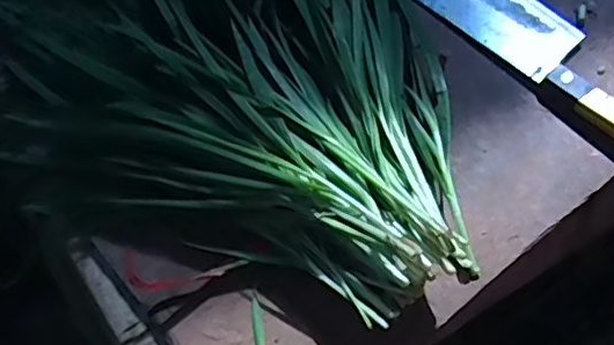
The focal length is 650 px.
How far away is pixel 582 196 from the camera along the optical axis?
0.482 meters

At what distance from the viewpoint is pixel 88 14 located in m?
0.607

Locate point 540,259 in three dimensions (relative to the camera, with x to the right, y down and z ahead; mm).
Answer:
(257, 95, 681)

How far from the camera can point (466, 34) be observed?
56.9 centimetres

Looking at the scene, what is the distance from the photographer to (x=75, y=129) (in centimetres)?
56.0

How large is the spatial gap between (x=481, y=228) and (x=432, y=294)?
6.5 cm

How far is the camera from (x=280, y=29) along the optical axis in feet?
1.809

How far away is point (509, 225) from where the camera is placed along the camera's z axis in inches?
18.84

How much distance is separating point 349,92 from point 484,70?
138 millimetres

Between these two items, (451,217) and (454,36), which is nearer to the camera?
(451,217)

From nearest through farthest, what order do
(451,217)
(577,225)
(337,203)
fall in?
(337,203) → (451,217) → (577,225)

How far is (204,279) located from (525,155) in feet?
0.875

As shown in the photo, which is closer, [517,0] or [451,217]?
[451,217]

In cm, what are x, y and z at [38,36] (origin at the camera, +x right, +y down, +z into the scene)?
(-21.5, -10.9, 61.1)

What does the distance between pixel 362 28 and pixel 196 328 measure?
25.9 cm

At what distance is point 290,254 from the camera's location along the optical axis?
1.553 feet

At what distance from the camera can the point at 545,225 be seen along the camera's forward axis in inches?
18.70

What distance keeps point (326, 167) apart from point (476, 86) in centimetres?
17.2

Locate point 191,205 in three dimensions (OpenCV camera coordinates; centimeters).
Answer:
(-8.1, 2.6, 50.3)

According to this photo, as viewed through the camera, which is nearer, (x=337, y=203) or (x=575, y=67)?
(x=337, y=203)

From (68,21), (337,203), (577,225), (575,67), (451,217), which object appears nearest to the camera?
(337,203)

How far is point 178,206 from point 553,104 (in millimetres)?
305

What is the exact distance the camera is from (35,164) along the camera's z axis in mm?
576
